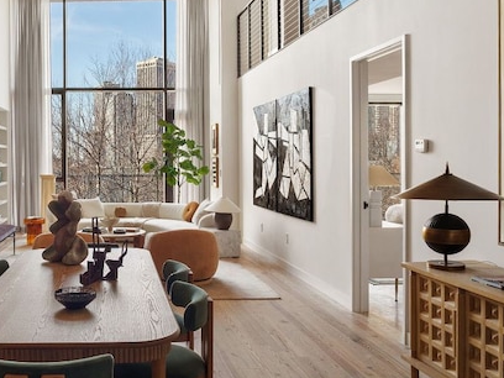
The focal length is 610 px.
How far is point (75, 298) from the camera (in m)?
2.510
